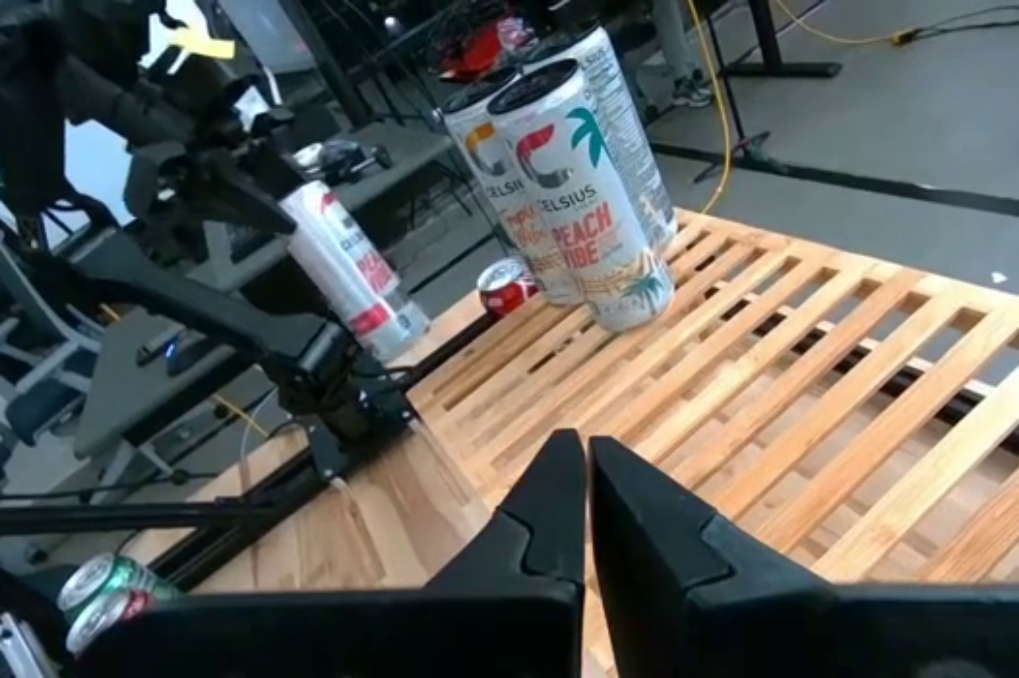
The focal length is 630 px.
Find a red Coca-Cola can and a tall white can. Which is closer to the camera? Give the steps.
Red Coca-Cola can: pixel (502, 283), depth ≈ 62.1 cm
Tall white can: pixel (330, 248), depth ≈ 52.9 cm
Depths: 52.9 < 62.1
Closer: tall white can
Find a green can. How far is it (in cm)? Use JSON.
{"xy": [107, 574], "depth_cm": 55.2}
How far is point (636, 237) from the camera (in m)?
0.368
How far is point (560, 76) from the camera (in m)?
0.330
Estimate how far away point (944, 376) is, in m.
0.279
